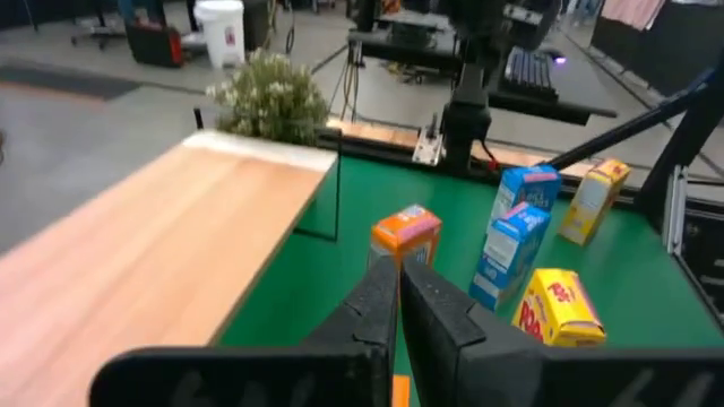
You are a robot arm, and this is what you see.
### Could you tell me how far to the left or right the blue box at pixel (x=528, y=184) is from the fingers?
right by 21.2 centimetres

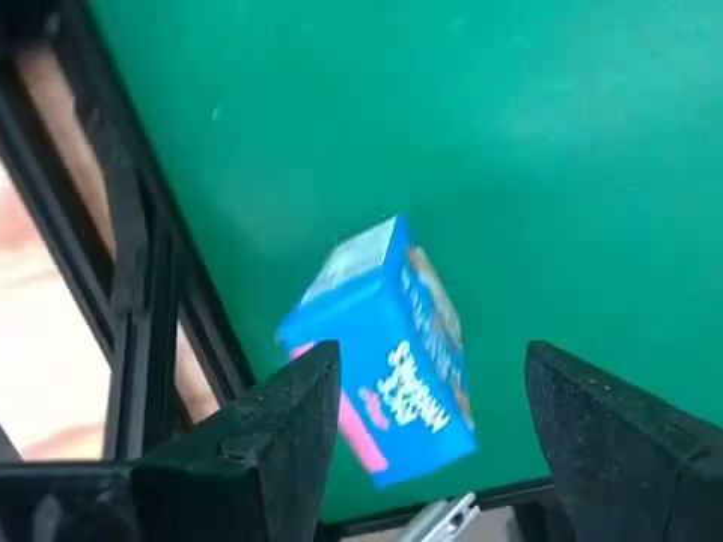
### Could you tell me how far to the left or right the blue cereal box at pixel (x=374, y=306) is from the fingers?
left by 1.5 centimetres

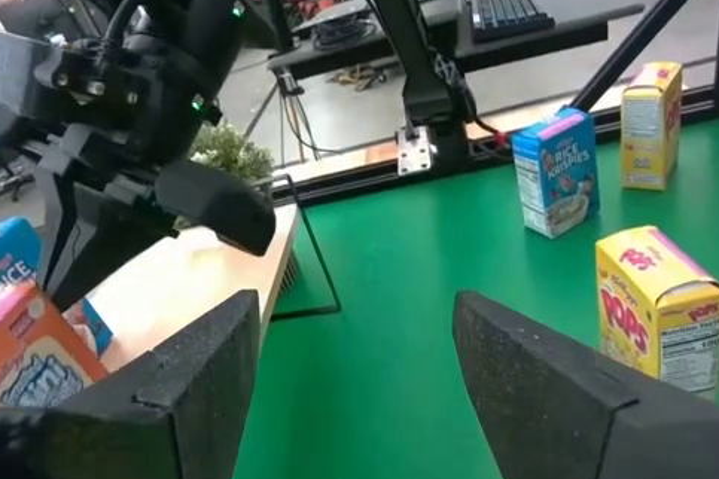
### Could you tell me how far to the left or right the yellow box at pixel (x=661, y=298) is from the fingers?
right by 19.6 centimetres

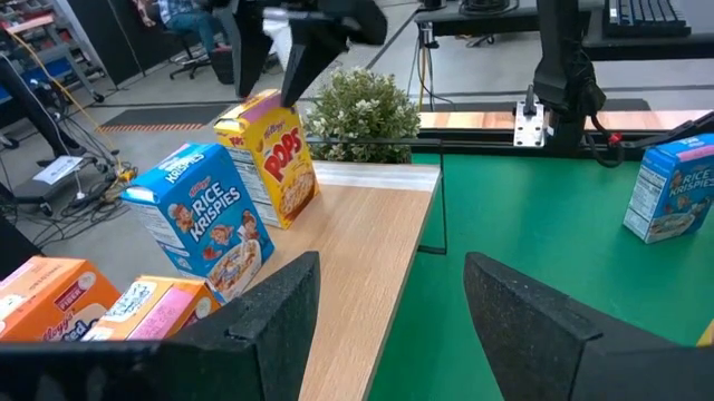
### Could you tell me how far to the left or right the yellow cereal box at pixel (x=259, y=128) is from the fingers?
left by 10.2 centimetres

